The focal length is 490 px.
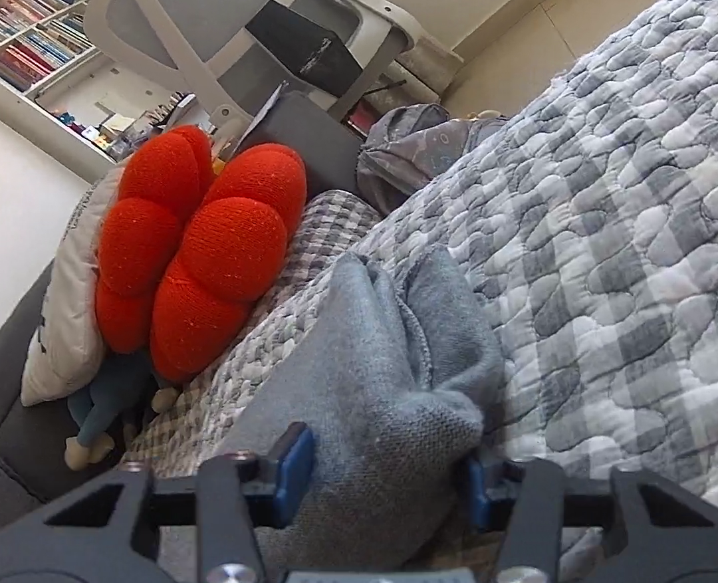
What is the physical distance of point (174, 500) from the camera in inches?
3.34

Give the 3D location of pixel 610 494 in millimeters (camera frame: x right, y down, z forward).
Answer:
(45, 37, 76)

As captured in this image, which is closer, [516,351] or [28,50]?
[516,351]

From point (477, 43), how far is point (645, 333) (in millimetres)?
2155

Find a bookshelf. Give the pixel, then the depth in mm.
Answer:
[14,40], 1307 mm

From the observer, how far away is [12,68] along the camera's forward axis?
4.136ft

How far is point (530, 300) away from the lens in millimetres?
185

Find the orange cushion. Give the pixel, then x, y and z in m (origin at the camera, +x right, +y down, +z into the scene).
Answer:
(193, 262), at (-0.199, -0.037, 0.574)

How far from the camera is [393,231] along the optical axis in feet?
1.149

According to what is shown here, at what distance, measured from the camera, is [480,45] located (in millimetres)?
1932

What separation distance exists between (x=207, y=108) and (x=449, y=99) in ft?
3.856

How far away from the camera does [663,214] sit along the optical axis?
0.492ft

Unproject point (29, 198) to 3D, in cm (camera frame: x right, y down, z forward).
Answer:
(-101.1, -29.7, 125.4)

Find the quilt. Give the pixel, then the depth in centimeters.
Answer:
(705, 219), 13.3 centimeters

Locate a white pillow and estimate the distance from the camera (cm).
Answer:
[67,301], 64.3 cm

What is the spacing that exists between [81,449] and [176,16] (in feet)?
2.806

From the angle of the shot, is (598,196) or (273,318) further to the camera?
(273,318)

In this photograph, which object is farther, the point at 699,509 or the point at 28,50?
the point at 28,50

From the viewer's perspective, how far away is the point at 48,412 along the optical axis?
801 mm

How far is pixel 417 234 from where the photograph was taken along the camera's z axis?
1.040 ft

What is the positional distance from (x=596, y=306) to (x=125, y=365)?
2.663ft
